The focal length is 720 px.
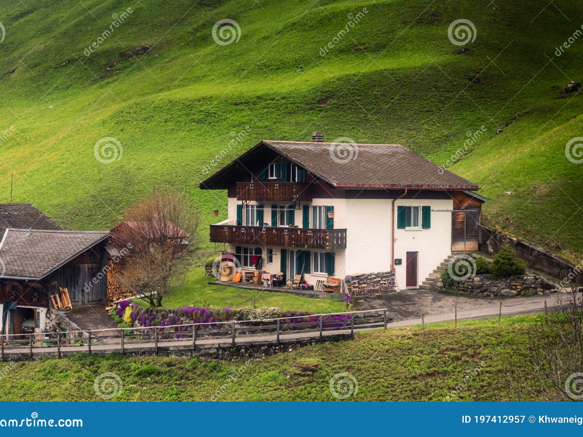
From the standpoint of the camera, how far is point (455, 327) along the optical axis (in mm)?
29542

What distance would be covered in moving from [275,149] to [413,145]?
39301 millimetres

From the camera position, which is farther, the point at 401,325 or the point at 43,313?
the point at 43,313

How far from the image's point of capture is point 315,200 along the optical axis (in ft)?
129

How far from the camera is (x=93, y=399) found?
94.3 ft

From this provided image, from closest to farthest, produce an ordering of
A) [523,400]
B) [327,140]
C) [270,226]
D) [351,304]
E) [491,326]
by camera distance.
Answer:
[523,400] → [491,326] → [351,304] → [270,226] → [327,140]

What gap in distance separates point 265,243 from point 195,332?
10423mm

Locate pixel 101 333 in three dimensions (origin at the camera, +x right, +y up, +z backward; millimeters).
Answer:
(-9311, -5634, -35267)

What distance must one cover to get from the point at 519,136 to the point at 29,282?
47195 mm

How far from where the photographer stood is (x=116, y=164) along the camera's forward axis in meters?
79.3

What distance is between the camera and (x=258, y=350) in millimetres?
29880

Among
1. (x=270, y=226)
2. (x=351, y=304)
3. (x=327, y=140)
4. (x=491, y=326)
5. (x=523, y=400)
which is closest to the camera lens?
(x=523, y=400)

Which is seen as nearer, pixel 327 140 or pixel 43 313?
pixel 43 313

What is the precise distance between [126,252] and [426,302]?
58.4ft

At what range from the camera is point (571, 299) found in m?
32.3

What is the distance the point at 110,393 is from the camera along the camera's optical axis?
95.0ft

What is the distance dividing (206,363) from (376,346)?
7063mm

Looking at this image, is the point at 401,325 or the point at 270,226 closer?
the point at 401,325

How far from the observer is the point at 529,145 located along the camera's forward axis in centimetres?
6036

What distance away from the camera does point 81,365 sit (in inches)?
1239

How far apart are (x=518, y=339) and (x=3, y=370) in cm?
2281

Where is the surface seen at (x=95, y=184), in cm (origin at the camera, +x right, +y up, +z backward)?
(-2033, 356, -7471)

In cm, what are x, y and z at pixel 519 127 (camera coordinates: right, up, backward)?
(2258, 905, -7188)
